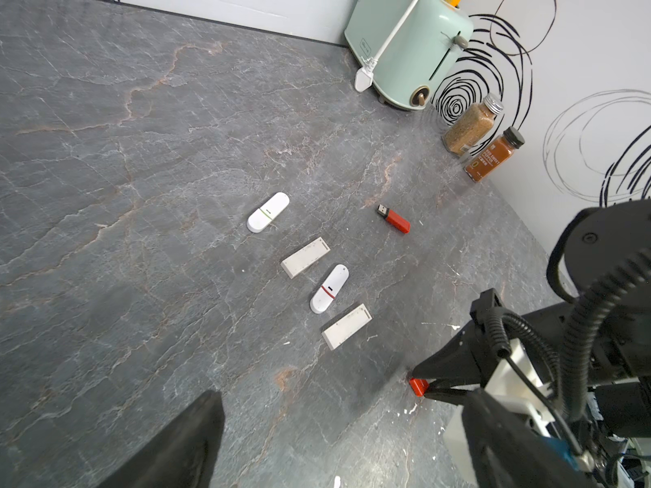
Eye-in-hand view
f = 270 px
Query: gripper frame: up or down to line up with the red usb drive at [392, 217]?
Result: down
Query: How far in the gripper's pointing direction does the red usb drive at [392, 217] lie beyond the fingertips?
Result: about 29.3 centimetres
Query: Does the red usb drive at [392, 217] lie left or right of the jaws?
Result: right
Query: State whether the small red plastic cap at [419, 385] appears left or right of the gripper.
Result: right
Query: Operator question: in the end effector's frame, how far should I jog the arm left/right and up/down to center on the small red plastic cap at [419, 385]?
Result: right by 7.8 centimetres; down by 15.4 centimetres
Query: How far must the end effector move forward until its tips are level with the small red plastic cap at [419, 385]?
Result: about 12.5 centimetres
